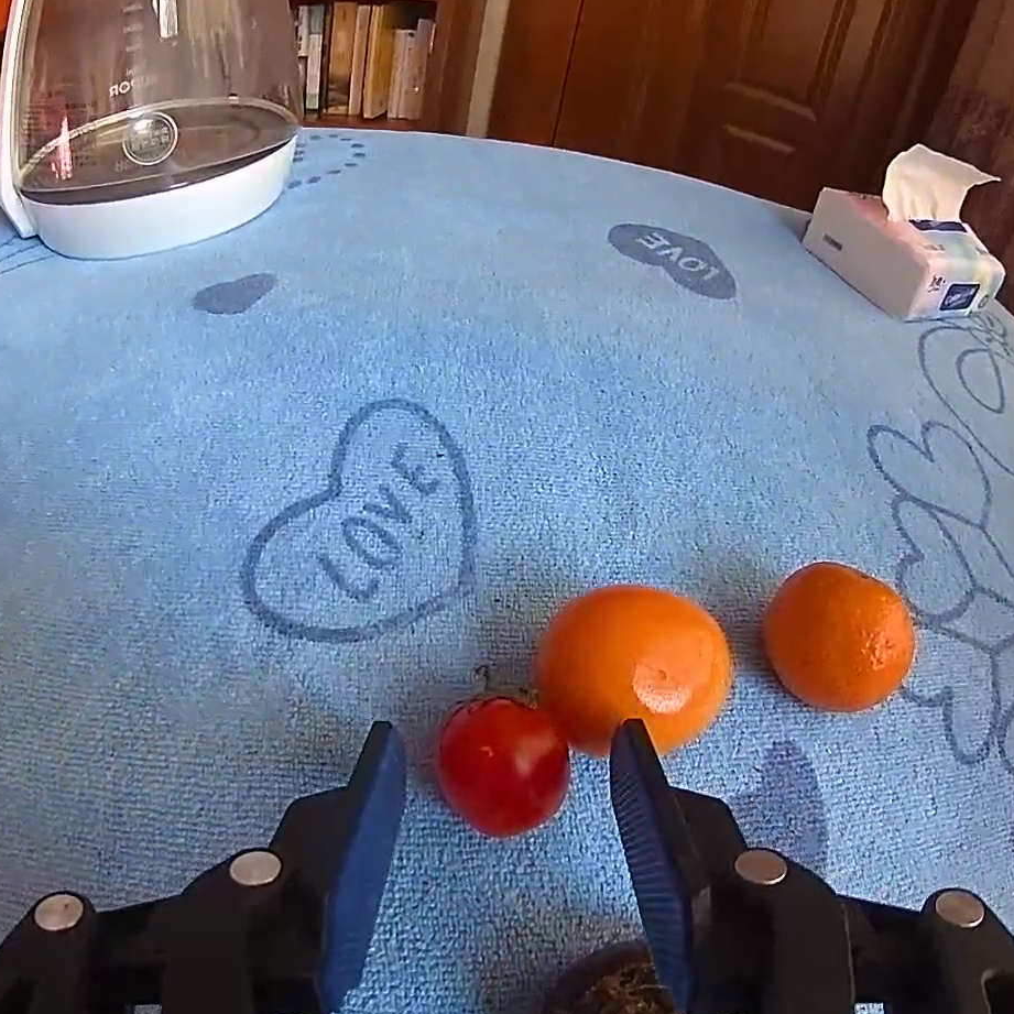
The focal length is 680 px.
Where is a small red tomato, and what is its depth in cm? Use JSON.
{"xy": [499, 755], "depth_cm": 11.7}
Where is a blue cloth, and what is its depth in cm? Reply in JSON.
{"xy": [71, 567], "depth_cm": 14.6}
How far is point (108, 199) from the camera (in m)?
0.221
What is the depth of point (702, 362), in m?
0.248
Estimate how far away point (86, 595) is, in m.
0.142
